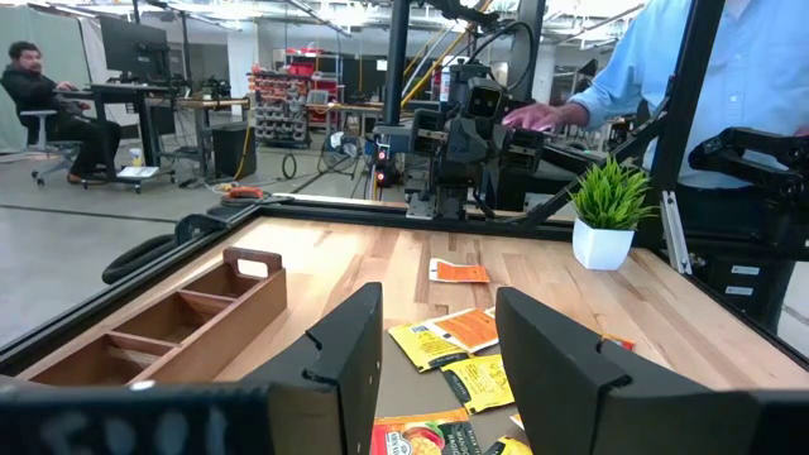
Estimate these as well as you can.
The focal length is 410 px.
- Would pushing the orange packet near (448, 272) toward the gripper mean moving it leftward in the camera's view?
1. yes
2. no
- 1
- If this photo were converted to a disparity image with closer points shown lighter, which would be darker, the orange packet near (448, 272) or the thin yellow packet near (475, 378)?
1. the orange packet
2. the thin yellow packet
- 1
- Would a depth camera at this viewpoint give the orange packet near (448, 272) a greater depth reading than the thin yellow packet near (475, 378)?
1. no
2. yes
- 2
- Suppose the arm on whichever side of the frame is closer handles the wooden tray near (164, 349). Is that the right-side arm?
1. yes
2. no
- 2
